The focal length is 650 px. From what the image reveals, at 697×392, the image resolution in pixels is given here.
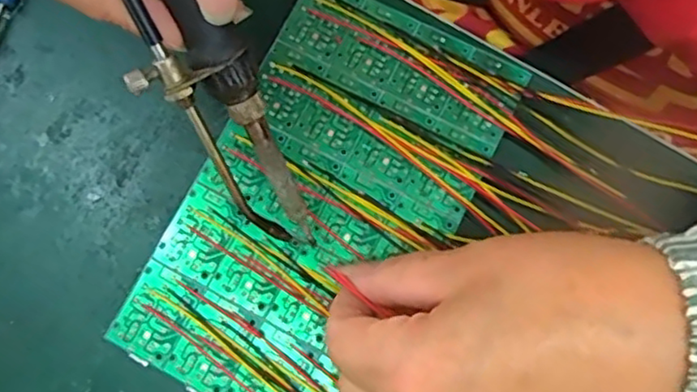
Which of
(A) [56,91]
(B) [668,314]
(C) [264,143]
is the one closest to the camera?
(B) [668,314]

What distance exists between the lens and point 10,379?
0.261m

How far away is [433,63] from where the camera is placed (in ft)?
0.892

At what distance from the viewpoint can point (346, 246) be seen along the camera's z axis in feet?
0.857

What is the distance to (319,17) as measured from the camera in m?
0.275

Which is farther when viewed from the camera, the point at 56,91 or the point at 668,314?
the point at 56,91

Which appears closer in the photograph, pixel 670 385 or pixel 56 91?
pixel 670 385

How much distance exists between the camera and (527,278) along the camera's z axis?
0.182m

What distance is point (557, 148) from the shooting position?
0.877ft

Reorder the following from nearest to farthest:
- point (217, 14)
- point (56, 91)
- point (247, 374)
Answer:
point (217, 14) < point (247, 374) < point (56, 91)

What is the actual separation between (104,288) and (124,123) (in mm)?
71

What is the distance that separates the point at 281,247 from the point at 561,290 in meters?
0.117

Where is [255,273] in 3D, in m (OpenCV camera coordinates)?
(-0.037, 0.030, 0.258)

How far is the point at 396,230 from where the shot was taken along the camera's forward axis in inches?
10.31

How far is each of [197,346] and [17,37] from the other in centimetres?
16.3

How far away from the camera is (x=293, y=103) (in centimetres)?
26.9

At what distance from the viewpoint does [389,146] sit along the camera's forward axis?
0.267 m

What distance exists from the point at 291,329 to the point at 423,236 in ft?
0.208

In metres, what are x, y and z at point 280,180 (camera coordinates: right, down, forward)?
(-0.025, -0.006, 0.232)

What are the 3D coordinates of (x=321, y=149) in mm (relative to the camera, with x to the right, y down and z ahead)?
(-11, -20, 267)

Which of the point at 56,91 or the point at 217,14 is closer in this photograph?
the point at 217,14

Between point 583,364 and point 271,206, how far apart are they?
13.4 centimetres

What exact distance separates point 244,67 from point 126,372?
139mm
